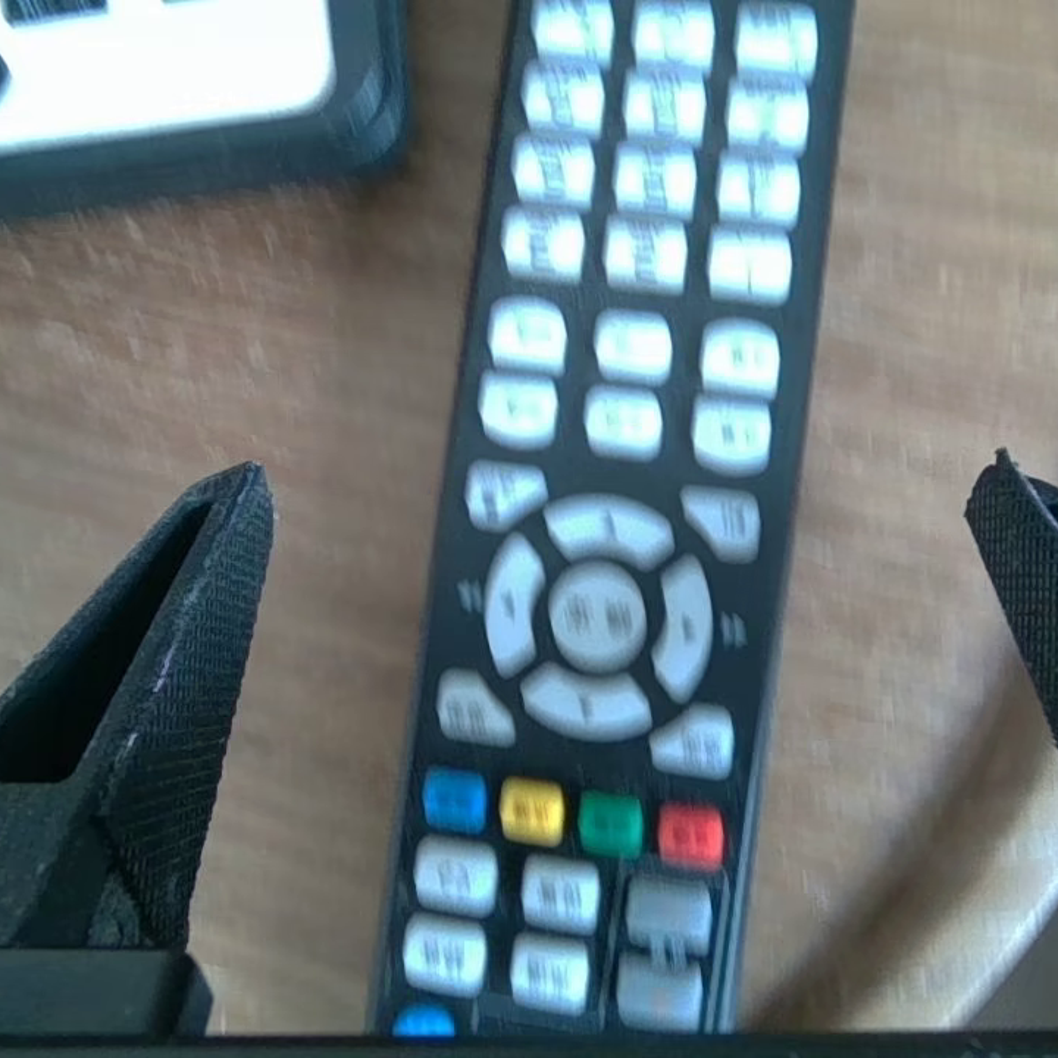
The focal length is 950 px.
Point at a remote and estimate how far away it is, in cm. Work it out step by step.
Pixel: (637, 354)
Edges: (445, 496), (789, 537)
Apparent span = sqrt((789 - 445)^2 + (537 - 496)^2) = 346 px
True span: about 5.2 cm
Distance = focal length * true span / apparent span = 950 * 5.2 / 346 = 14.3 cm
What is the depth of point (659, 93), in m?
0.145
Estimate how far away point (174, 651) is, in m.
0.088
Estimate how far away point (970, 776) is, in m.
0.149
